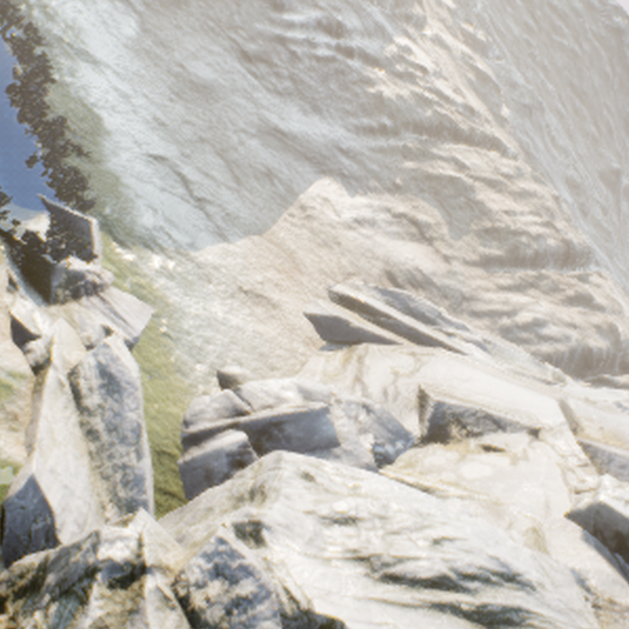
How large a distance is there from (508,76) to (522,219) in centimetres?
2641

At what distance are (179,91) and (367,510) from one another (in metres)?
17.8

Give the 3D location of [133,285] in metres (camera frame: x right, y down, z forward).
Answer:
(-3.78, -0.76, 15.27)

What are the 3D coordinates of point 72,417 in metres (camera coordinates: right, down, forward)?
(-3.38, 1.38, 10.61)

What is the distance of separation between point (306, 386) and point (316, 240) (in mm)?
9871

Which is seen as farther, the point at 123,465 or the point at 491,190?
the point at 491,190

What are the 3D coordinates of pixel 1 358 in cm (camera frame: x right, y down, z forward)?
(-414, 49, 999)

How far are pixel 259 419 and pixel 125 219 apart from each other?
6.24m

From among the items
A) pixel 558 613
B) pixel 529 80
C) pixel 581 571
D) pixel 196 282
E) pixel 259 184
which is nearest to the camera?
pixel 558 613

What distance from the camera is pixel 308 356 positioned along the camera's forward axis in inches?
766

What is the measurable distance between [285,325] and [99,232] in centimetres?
606

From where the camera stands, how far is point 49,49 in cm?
1863

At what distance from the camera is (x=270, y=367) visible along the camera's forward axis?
57.9 ft

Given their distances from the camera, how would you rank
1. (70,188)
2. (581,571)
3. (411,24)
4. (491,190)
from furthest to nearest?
(411,24) > (491,190) > (70,188) > (581,571)

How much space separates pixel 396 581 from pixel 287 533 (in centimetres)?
160

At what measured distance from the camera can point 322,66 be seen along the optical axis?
32090 mm

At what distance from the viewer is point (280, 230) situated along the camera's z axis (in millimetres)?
23274

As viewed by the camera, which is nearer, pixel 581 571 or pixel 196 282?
pixel 581 571

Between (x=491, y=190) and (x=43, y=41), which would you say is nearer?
(x=43, y=41)

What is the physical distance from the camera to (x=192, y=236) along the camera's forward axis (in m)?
18.9

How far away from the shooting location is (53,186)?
14862 millimetres

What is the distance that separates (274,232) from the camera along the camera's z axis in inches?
899

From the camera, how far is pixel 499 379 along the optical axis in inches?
783
